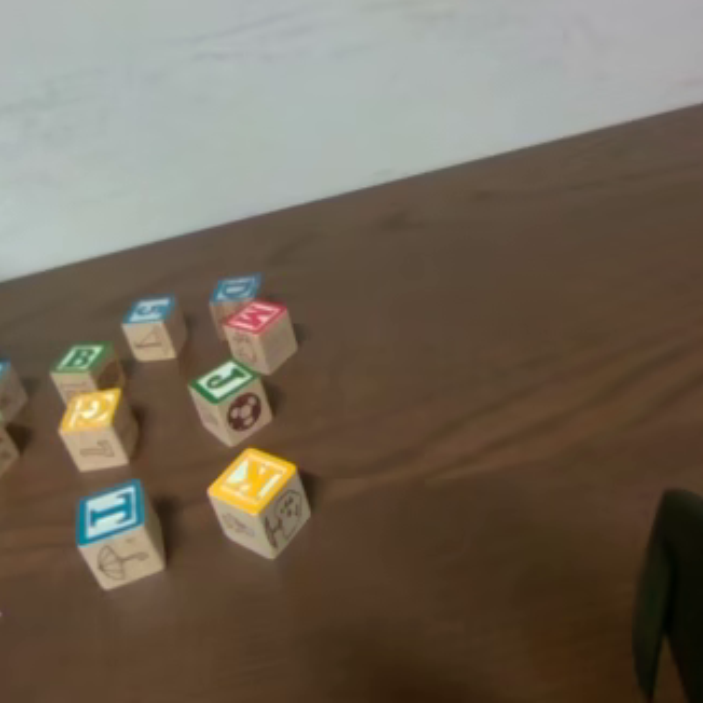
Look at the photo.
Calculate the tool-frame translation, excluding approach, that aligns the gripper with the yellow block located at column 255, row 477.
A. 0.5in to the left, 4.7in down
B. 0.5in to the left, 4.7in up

A.

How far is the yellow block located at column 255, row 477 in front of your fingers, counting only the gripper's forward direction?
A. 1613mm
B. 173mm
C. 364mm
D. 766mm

B.

